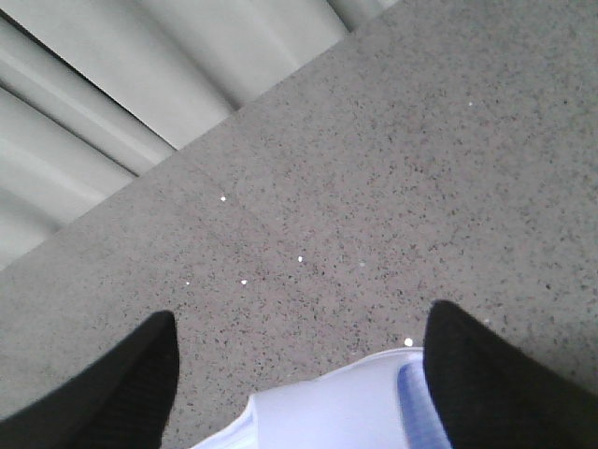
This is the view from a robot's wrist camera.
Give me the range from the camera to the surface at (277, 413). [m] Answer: 0.247m
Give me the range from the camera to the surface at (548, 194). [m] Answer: 0.282m
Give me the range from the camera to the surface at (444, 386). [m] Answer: 0.108m
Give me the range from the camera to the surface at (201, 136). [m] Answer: 0.601m
